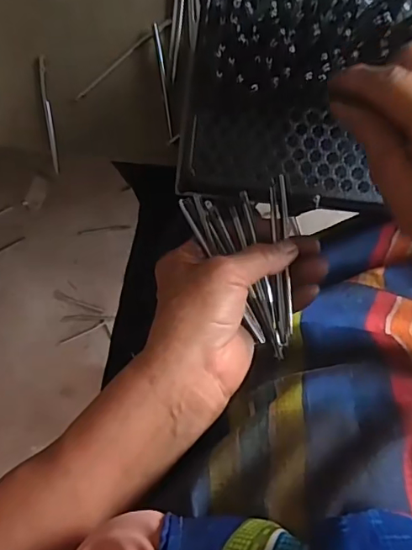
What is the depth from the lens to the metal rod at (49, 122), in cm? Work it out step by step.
Edge pixels: (39, 56), (57, 174)
Real size across the view ≈ 10.8 cm
Size in pixels = √((57 - 39)² + (174 - 56)²) = 119 px
Focal length ≈ 500 px
Distance from the camera = focal length · real size / size in pixels = 500 · 10.8 / 119 = 45.4 cm
